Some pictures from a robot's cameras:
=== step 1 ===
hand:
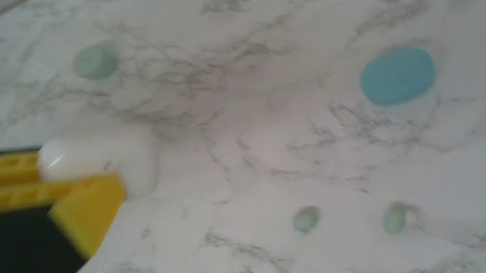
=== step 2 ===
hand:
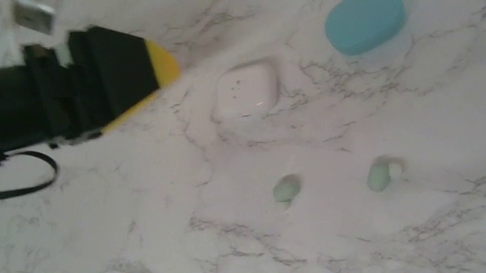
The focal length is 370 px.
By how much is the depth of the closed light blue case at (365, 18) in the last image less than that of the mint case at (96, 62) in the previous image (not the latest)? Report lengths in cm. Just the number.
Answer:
20.6
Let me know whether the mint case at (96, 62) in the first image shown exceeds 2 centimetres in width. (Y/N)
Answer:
Y
